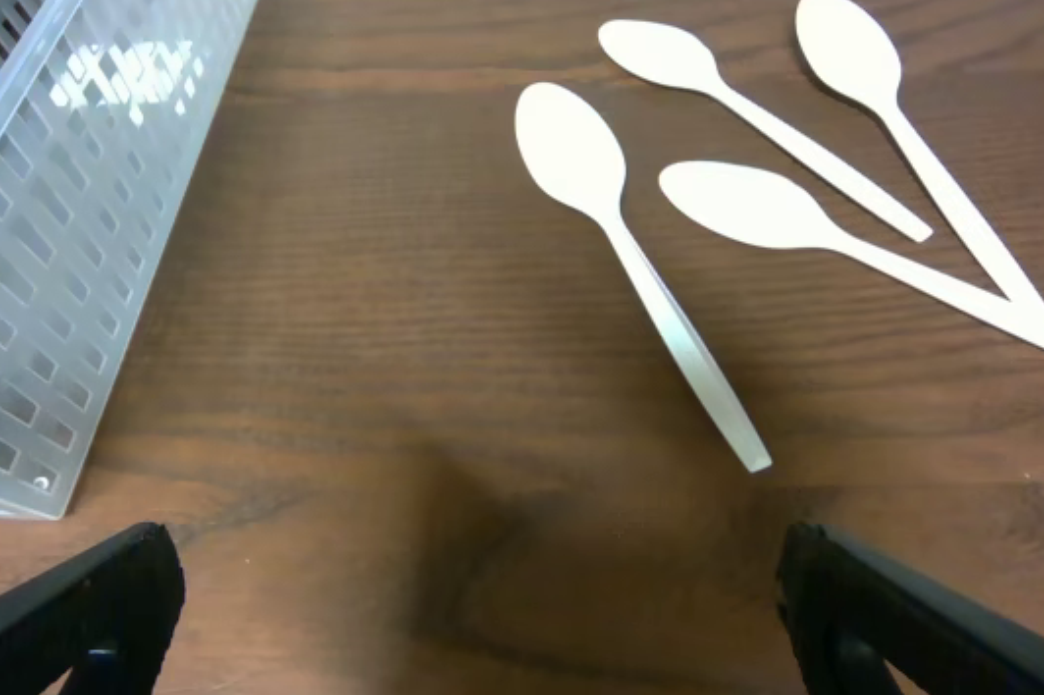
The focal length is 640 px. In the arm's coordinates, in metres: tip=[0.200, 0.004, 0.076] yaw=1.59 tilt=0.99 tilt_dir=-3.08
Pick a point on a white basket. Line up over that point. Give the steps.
White basket: pixel (34, 95)
Where the gripper would land: (489, 646)
Error right in the image ~ -0.123 m
Error up in the image ~ 0.130 m
Image right, in the arm's axes = (cos(yaw), sin(yaw)) = (cos(1.59), sin(1.59)) = (-0.019, 1.000)
Image up, in the arm's axes = (-sin(yaw), cos(yaw)) = (-1.000, -0.019)
Move = error right * image right + error up * image up = -0.123 * (-0.019, 1.000) + 0.130 * (-1.000, -0.019) = (-0.128, -0.125) m
New position = tip + move = (0.200, 0.004) + (-0.128, -0.125) = (0.072, -0.121) m
Length of the move = sqrt((-0.128)**2 + (-0.125)**2) = 0.179 m
Lined up before moving (within 0.02 m)? 0.179 >= 0.02, so no
